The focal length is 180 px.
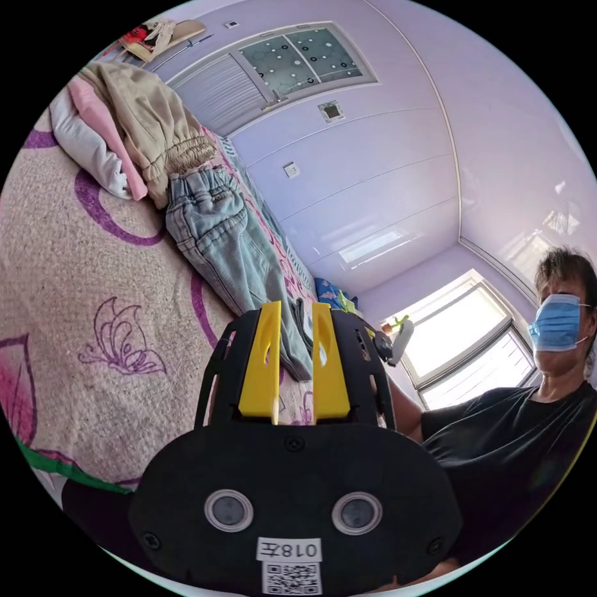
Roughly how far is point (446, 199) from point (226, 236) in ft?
7.926

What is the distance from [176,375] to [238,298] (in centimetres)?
12.2

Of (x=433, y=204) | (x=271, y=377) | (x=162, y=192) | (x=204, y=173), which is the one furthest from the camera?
(x=433, y=204)

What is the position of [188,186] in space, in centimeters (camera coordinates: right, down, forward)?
(-12.1, -12.4, 15.5)

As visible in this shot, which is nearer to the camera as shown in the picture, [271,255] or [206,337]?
[206,337]

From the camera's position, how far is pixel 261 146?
108.5 centimetres

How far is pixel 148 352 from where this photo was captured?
10.2cm

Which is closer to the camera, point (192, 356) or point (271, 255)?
point (192, 356)

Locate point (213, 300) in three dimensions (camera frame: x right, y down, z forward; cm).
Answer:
(-10.9, 0.2, 21.8)

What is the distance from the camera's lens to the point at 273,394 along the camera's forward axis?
0.068 meters

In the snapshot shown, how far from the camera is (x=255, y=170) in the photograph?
3.924 ft

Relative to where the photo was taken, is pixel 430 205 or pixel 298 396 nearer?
pixel 298 396

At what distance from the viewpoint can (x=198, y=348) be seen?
0.512 ft

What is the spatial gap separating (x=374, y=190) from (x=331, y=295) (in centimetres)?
106.6

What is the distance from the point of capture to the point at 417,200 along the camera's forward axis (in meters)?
1.473

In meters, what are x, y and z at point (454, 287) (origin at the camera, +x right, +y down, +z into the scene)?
(1.871, -0.139, 1.683)

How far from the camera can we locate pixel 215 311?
21.3cm

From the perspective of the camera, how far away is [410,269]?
6.816 ft

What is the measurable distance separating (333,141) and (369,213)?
0.741 metres

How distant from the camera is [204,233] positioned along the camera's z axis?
170 mm

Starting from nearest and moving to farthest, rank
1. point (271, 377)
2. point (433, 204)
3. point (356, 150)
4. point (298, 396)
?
point (271, 377)
point (298, 396)
point (356, 150)
point (433, 204)

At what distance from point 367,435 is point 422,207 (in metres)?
2.225

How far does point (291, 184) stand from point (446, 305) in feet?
6.532
